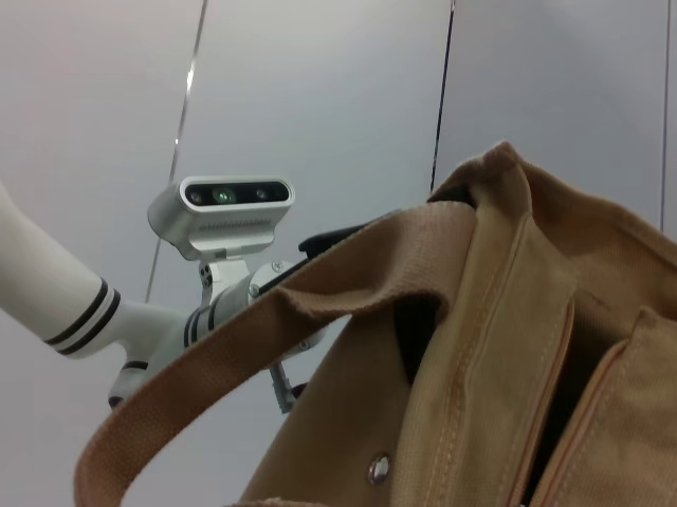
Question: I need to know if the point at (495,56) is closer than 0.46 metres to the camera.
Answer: No

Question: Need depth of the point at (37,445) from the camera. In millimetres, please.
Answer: Approximately 755 millimetres

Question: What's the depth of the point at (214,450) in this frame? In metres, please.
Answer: Approximately 0.923 metres

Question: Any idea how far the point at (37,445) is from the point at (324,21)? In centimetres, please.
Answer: Approximately 67.5 centimetres

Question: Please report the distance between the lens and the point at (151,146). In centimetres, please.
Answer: Approximately 88.1 centimetres

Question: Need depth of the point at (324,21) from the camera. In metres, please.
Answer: Approximately 0.936 metres

